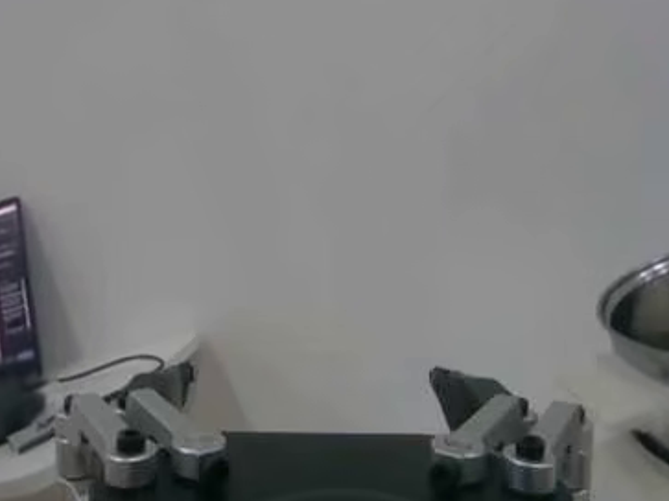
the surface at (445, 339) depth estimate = 0.764 m.
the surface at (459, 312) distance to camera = 0.758 m.
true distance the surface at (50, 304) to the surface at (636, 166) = 0.793 m.
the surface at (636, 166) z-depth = 0.704 m.
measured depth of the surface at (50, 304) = 0.868 m.
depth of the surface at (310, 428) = 0.806 m.
